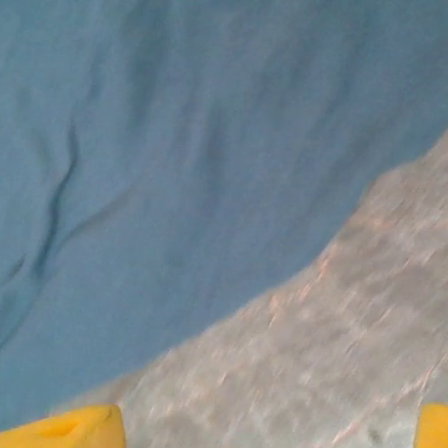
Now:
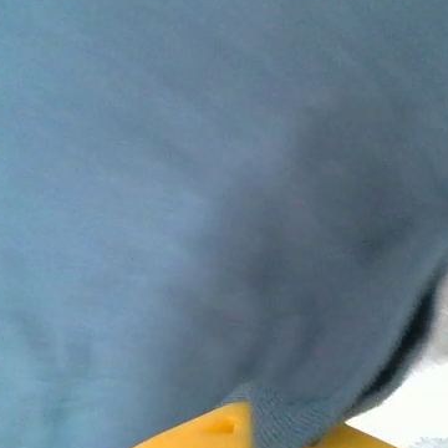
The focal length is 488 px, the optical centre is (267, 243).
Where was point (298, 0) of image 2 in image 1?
[351, 142]
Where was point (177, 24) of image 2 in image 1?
[263, 144]
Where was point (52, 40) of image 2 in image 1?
[169, 141]
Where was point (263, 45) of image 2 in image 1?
[322, 167]
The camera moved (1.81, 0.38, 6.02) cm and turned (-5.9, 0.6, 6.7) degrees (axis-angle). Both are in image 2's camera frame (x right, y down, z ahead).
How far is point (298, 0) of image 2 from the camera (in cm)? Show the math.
Match in image 1: (351, 142)
Lens distortion: small
Corrected for the turn = (351, 142) rotated by (5.9, -0.6, -6.7) degrees = (332, 79)
Disparity in y = 79 - 0 = 79 px
Pixels from centre = 79 - 243 = -164 px
Depth = (focal length * move down - pixels from centre * move ahead) / disparity = (488 * 0.38 - (-164) * 6.02) / 79 = (185.44 - (-987.28)) / 79 = 1172.72 / 79 = 14.8 cm
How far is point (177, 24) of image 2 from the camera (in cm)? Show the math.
Match in image 1: (263, 144)
Lens distortion: small
Corrected for the turn = (263, 144) rotated by (5.9, -0.6, -6.7) degrees = (243, 92)
Disparity in y = 92 - 24 = 68 px
Pixels from centre = 92 - 243 = -151 px
Depth = (focal length * move down - pixels from centre * move ahead) / disparity = (488 * 0.38 - (-151) * 6.02) / 68 = (185.44 - (-909.02)) / 68 = 1094.46 / 68 = 16.1 cm
